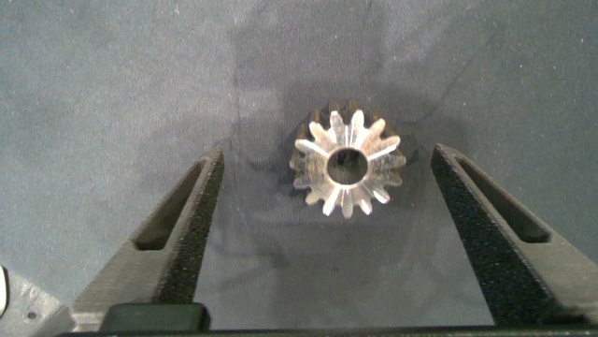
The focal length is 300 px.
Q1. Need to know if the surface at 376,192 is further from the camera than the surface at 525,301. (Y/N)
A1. Y

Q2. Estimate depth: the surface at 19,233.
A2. Around 6.4 inches

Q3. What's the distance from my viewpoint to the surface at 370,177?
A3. Around 4.4 inches

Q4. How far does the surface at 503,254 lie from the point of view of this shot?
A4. Around 3.1 inches

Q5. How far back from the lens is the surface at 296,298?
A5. Around 6.6 inches

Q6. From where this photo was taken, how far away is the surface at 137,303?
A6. Around 2.5 inches

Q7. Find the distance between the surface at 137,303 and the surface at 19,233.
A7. Around 6.1 inches

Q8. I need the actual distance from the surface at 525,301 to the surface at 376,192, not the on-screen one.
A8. Around 2.1 inches

